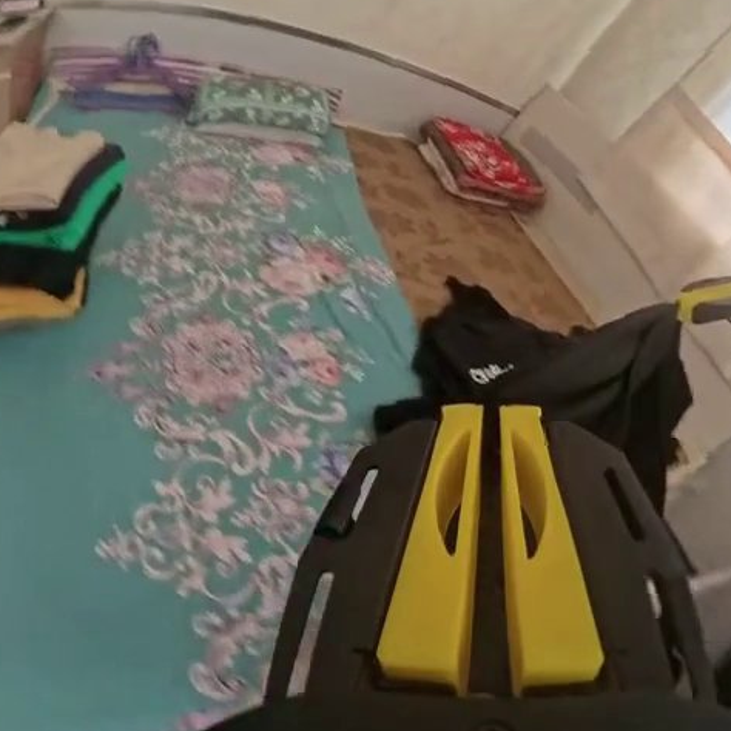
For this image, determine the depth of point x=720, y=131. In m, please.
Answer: 1.214m
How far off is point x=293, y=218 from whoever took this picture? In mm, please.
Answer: 1233mm
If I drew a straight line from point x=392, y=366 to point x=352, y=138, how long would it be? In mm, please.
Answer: 1281mm
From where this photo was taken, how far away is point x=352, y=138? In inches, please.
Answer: 70.7in
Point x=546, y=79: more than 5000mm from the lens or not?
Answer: No
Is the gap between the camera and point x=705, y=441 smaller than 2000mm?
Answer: Yes
